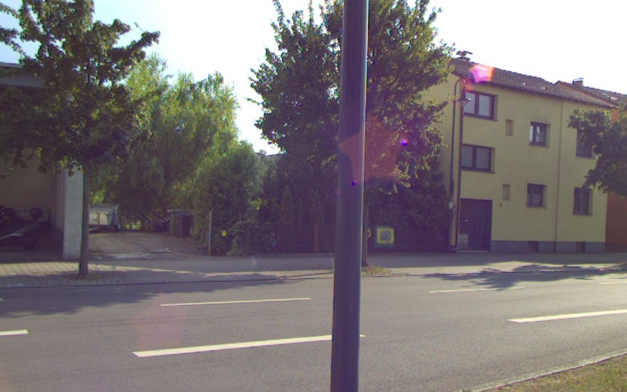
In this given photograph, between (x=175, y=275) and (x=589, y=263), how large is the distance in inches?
611

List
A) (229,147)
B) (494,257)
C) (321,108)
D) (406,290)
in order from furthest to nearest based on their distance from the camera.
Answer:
(229,147), (494,257), (321,108), (406,290)

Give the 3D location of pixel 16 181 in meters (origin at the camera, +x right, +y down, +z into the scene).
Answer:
(-16.55, -0.75, 33.55)

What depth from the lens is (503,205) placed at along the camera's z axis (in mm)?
27394

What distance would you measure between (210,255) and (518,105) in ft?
53.4

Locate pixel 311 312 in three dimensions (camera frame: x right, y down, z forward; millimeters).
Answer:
(-42, 1727, 9311)

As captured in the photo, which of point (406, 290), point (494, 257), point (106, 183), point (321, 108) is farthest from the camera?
point (106, 183)

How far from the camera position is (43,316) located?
8.39 metres

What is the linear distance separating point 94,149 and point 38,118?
1345 mm

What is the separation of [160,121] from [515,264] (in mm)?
15994

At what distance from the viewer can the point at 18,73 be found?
16630mm

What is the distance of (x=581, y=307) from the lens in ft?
34.8

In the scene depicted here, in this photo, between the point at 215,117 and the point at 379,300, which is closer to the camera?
the point at 379,300

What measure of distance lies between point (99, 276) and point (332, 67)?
468 inches

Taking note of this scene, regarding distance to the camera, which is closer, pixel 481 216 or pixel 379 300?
pixel 379 300

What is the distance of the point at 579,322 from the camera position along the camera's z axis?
9012 millimetres

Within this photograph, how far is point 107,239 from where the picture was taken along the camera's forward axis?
20307 mm

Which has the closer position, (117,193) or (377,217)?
(377,217)

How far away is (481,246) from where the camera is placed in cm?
2674

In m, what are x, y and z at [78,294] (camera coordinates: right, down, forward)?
(-4.17, 1.67, 10.59)

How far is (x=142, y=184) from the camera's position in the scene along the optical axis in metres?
29.0

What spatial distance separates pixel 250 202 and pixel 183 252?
867cm

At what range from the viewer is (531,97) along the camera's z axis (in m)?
28.3
